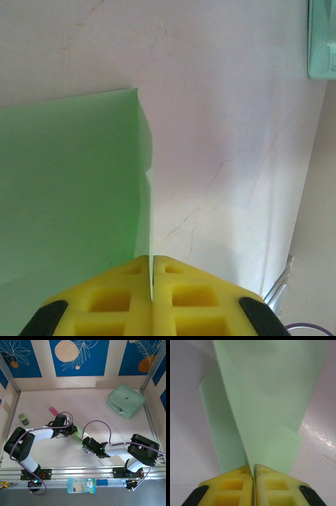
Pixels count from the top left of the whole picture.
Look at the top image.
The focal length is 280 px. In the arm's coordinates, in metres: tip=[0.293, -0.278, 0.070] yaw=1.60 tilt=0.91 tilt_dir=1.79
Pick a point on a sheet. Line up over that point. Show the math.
Sheet: pixel (36, 203)
Spot straight below the gripper: (63, 224)
Error right in the image ≈ -0.012 m
Error up in the image ≈ 0.014 m
Image right, in the arm's axes = (cos(yaw), sin(yaw)) = (cos(1.60), sin(1.60)) = (-0.029, 1.000)
Image up, in the arm's axes = (-sin(yaw), cos(yaw)) = (-1.000, -0.029)
Move = error right * image right + error up * image up = -0.012 * (-0.029, 1.000) + 0.014 * (-1.000, -0.029) = (-0.014, -0.012) m
Target = tip + move = (0.293, -0.278) + (-0.014, -0.012) = (0.279, -0.290) m
Length of the move = sqrt((-0.014)^2 + (-0.012)^2) = 0.018 m
Lined up before moving (within 0.02 m)? 0.018 < 0.02, so yes
